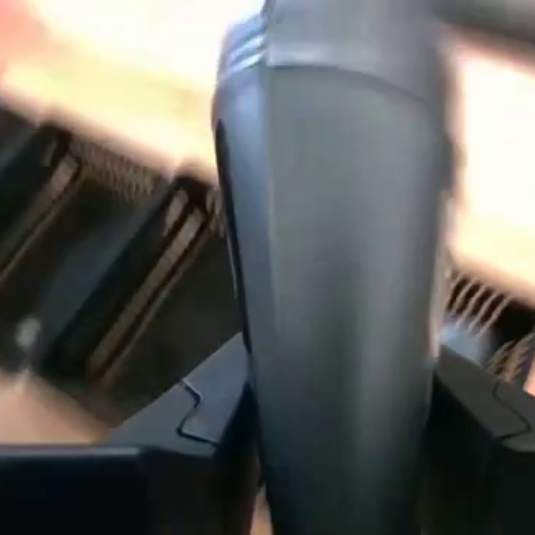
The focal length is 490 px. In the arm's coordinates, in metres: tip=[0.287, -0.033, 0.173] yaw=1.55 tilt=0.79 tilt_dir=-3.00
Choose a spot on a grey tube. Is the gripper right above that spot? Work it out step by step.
Grey tube: at (333, 223)
Going straight down, the gripper lands at: (335, 350)
Gap right in the image: about 0.005 m
Gap up in the image: about 0.001 m
Image right, in the arm's axes = (cos(yaw), sin(yaw)) = (cos(1.55), sin(1.55)) = (0.021, 1.000)
Image up, in the arm's axes = (-sin(yaw), cos(yaw)) = (-1.000, 0.021)
Move = gap right * image right + gap up * image up = 0.005 * (0.021, 1.000) + 0.001 * (-1.000, 0.021) = (-0.001, 0.005) m
New position = tip + move = (0.287, -0.033) + (-0.001, 0.005) = (0.286, -0.028) m
Distance to move = sqrt((-0.001)^2 + 0.005^2) = 0.005 m
Lined up (within 0.02 m)? 0.005 < 0.02, so yes
